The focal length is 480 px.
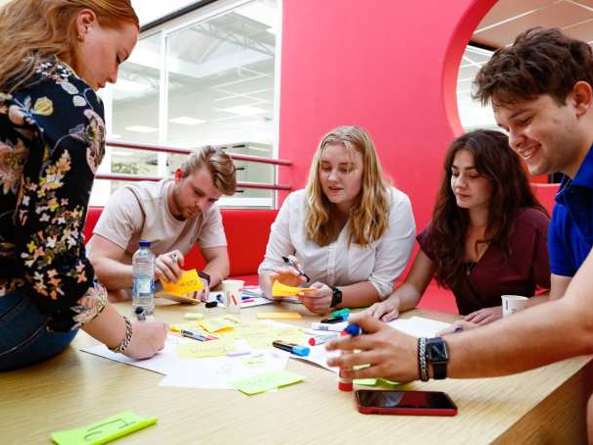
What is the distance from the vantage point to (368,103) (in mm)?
3113

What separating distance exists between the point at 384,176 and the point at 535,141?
829 mm

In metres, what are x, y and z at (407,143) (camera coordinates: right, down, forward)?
(0.66, -0.47, 2.86)

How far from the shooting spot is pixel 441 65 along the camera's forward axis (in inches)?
105

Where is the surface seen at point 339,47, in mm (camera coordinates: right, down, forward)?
(300, -1218, 3315)

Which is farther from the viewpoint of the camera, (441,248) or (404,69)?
(404,69)

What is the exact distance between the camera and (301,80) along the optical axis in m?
3.64

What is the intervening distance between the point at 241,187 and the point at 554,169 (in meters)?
2.39

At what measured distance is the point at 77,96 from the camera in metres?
0.81

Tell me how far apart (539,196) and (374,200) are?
3.13 feet

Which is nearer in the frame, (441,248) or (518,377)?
(518,377)

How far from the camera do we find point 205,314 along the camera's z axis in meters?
1.46

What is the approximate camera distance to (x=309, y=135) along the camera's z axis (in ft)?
11.8

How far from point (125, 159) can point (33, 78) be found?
13304 mm

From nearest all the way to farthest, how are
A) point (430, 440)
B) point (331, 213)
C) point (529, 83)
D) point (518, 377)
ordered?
1. point (430, 440)
2. point (518, 377)
3. point (529, 83)
4. point (331, 213)

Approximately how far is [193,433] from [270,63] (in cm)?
776

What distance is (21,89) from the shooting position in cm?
79

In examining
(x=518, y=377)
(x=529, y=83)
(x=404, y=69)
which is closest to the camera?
(x=518, y=377)

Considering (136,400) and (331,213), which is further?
(331,213)

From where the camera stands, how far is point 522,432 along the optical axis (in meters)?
0.79

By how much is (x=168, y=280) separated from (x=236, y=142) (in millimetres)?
10642

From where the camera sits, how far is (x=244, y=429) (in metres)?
0.70

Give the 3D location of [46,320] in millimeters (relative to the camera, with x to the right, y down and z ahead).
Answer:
(-469, 183, 894)
